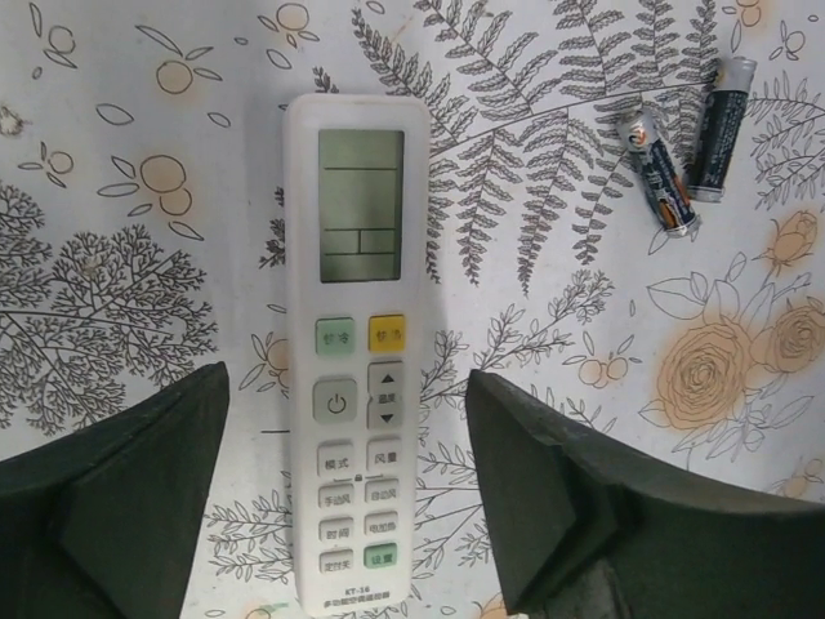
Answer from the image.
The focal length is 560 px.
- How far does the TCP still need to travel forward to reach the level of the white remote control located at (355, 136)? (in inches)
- 1.5 inches.
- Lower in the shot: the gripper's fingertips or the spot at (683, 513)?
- The spot at (683, 513).
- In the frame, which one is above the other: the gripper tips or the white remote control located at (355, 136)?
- The white remote control located at (355, 136).
